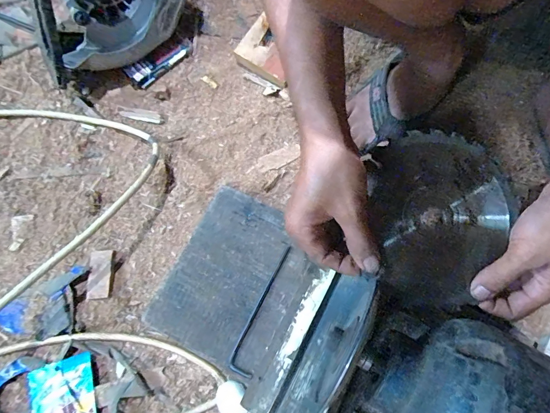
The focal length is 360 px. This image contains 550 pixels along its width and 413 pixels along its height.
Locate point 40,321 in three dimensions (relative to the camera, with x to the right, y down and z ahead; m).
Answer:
(-0.295, 0.146, 0.491)

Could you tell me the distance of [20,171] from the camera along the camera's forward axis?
555 mm

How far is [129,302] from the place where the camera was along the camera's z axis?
1.611 ft

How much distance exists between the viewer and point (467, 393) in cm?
23.0

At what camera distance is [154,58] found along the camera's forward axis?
0.564 meters

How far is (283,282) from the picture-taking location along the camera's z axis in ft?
1.442

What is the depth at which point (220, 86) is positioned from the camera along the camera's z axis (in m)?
0.569

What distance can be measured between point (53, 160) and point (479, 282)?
569mm

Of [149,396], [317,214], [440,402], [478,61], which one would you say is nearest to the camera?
[440,402]

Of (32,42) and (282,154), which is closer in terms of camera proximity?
(282,154)

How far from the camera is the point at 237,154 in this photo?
1.775 feet

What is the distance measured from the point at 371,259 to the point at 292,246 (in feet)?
0.483

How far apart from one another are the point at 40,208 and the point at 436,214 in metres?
0.520

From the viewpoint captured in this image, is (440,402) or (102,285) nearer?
(440,402)

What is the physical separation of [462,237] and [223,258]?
0.909 feet

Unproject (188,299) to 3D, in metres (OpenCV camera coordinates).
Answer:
(-0.103, 0.113, 0.452)

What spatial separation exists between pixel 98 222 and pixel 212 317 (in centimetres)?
17.1

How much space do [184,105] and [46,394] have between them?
41.5 centimetres

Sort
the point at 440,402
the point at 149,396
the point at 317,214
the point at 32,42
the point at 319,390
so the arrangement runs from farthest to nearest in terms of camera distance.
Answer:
1. the point at 32,42
2. the point at 149,396
3. the point at 319,390
4. the point at 317,214
5. the point at 440,402

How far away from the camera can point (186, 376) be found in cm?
45.3

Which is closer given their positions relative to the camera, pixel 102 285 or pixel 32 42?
pixel 102 285

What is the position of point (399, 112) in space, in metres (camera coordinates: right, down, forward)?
(0.166, -0.125, 0.465)

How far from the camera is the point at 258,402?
0.389 meters
